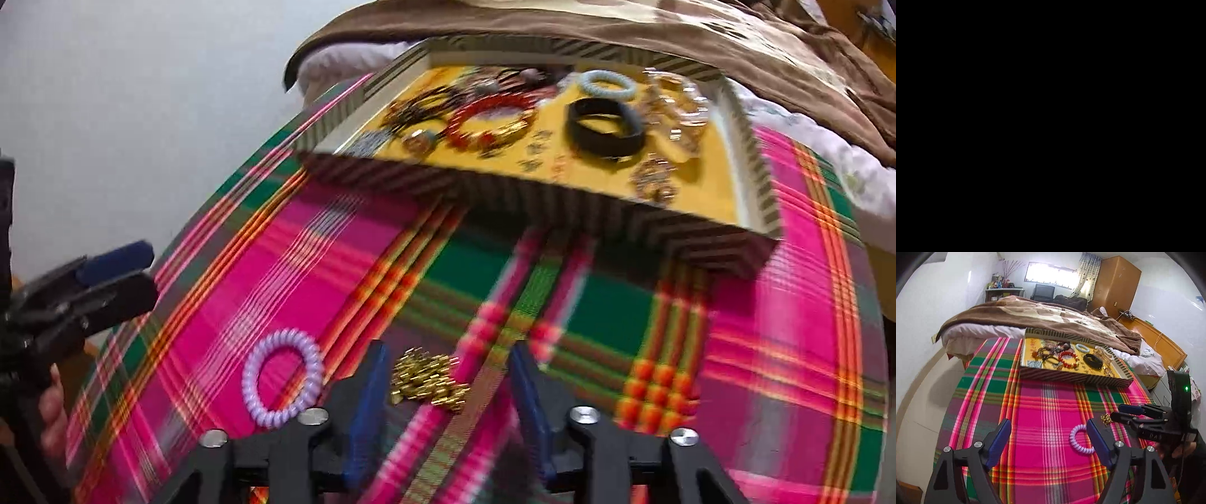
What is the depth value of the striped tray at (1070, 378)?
Somewhere near 10.1 inches.

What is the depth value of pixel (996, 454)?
Somewhere near 2.9 inches.

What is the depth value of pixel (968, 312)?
Somewhere near 19.0 inches.

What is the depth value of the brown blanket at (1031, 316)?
Somewhere near 29.8 inches.

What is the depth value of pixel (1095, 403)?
Somewhere near 9.6 inches.

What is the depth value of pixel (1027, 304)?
Somewhere near 38.0 inches.

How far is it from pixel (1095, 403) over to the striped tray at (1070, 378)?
Somewhere around 3.1 inches.

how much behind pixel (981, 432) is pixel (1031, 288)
My estimate is 68.3 inches.

